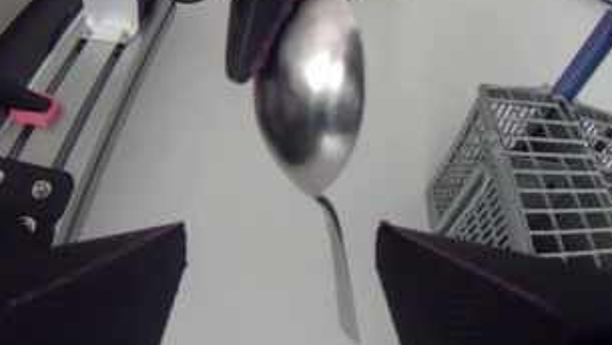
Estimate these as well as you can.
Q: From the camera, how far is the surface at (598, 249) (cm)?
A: Relative to the camera, the surface at (598, 249) sits at a depth of 22.0 cm.
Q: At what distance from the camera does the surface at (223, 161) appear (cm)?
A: Measured from the camera, the surface at (223, 161) is 37.3 cm away.
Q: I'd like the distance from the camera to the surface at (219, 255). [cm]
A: The surface at (219, 255) is at a depth of 31.9 cm.
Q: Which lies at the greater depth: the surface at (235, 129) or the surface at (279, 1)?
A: Comparing the surface at (279, 1) and the surface at (235, 129), the more distant object is the surface at (235, 129).
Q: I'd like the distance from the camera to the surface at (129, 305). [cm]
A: Measured from the camera, the surface at (129, 305) is 8.0 cm away.
